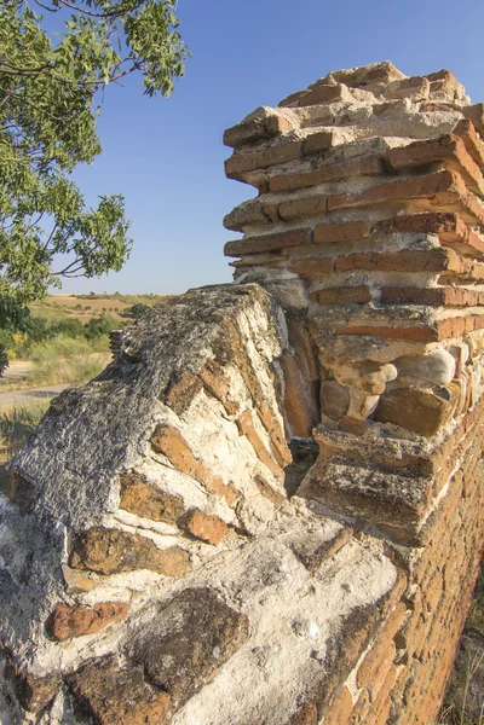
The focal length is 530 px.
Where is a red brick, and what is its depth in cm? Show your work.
Location: (399, 261)
Edge pixels: (335, 262), (457, 260)
Size in pixels = √((457 - 335)² + (262 - 260)²) = 122 px
True size ≈ 25.9 cm
Depth = focal length · true size / size in pixels = 530 · 25.9 / 122 = 112.5 cm
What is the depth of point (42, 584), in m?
0.941
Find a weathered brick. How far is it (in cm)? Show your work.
Location: (125, 554)
Edge pixels: (73, 546), (189, 562)
Size in pixels = √((189 - 73)² + (562 - 546)²) = 117 px
True size ≈ 21.2 cm
Depth = focal length · true size / size in pixels = 530 · 21.2 / 117 = 96.0 cm
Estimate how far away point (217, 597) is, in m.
0.972
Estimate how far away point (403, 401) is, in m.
1.149
